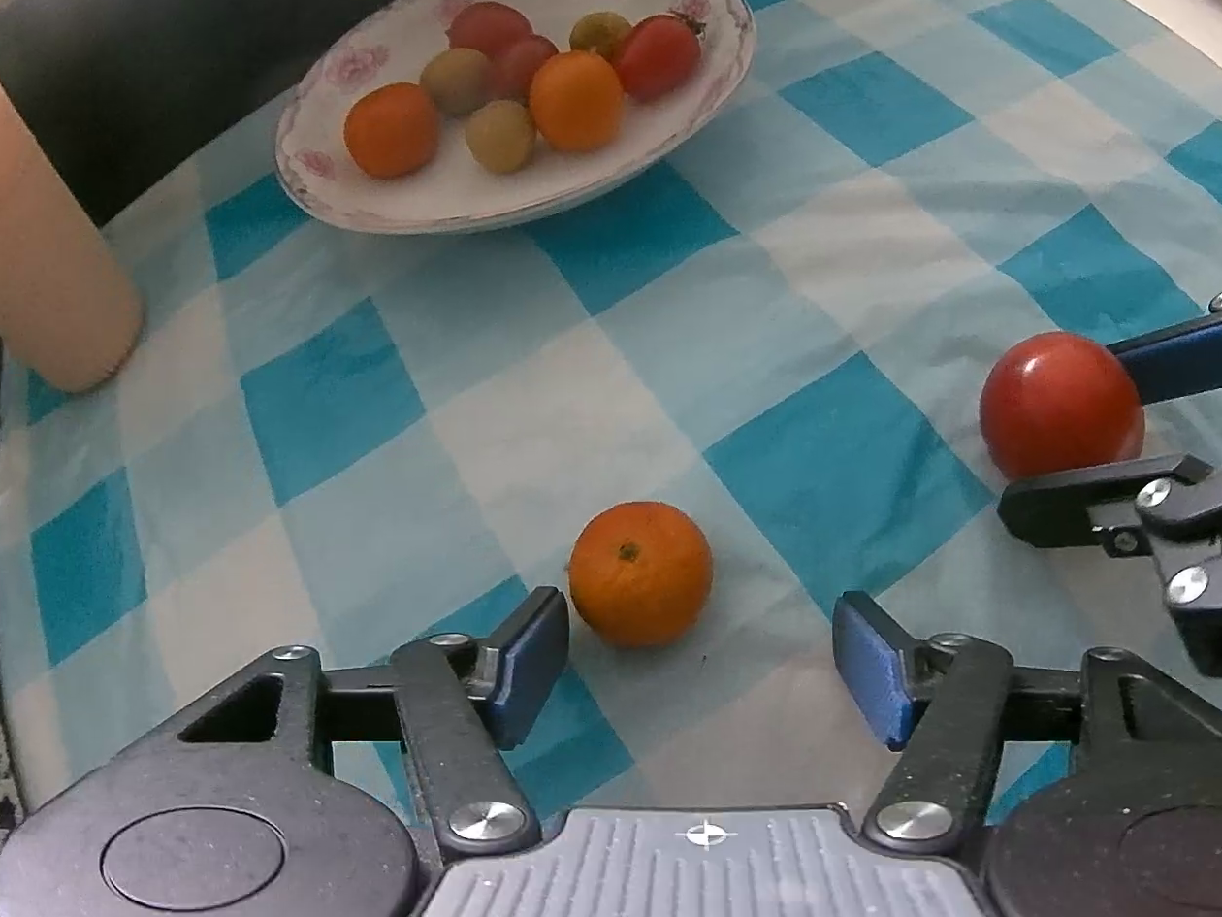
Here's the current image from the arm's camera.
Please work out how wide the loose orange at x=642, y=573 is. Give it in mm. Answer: ~30 millimetres
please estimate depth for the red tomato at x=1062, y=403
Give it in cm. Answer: ~14.6 centimetres
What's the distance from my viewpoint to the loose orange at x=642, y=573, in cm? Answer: ~14.2 centimetres
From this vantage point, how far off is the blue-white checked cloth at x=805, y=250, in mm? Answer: ~209 millimetres
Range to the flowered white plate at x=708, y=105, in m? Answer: ~0.204 metres
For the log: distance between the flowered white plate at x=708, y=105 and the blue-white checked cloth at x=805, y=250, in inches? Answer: ~2.1 inches
